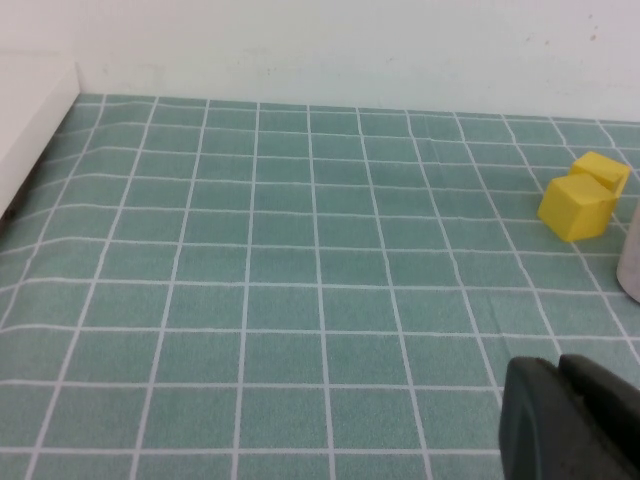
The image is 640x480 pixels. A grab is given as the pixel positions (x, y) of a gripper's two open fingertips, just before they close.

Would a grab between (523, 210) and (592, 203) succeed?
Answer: Yes

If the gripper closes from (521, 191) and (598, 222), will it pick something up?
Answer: No

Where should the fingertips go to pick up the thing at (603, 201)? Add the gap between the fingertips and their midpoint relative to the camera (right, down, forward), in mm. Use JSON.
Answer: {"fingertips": [[532, 200], [610, 238]], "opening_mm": 64, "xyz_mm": [190, -21, 469]}

